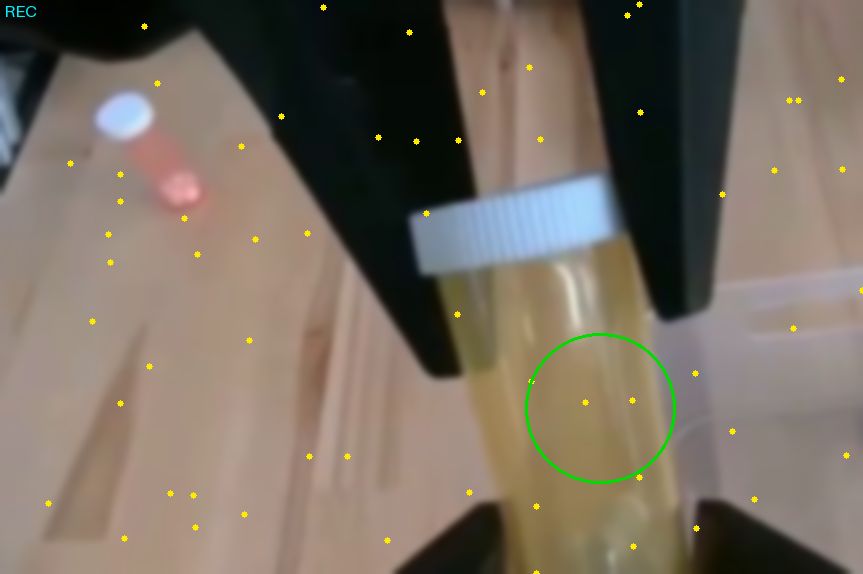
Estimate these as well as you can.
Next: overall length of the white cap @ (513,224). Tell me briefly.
From one end to the other, the white cap @ (513,224) is roughly 0.9 inches.
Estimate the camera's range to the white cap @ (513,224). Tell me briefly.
From the viewpoint of this photo, the white cap @ (513,224) is 3.4 inches away.
